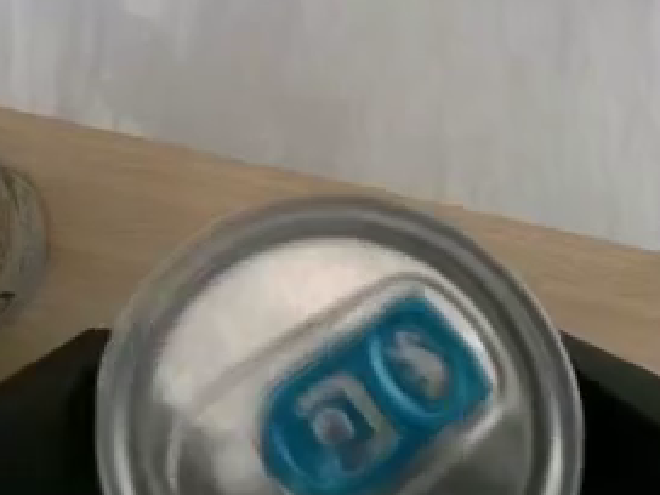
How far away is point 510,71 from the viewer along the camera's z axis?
10.89 inches

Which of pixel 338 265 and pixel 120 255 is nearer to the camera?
pixel 338 265

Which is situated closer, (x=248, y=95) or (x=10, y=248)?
(x=10, y=248)

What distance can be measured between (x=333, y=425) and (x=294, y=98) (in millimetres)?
205

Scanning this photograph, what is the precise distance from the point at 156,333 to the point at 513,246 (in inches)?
6.42

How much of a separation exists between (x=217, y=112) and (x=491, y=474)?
0.686ft

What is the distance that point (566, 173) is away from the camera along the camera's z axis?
274 mm

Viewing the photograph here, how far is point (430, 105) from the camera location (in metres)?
0.274

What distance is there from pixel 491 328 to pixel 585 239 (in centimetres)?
15.7

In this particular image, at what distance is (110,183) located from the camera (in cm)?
22.2

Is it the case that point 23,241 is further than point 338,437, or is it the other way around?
point 23,241

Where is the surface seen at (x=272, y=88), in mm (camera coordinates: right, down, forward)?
(-21, -55, 271)

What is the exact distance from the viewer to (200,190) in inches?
8.81

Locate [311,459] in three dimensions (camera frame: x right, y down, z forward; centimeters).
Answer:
(-0.2, 2.1, 7.9)

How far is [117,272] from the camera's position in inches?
8.63

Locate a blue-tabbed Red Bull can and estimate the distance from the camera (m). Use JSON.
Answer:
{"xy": [338, 423], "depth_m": 0.079}

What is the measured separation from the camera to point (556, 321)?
226mm

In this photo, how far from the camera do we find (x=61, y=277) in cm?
21.8
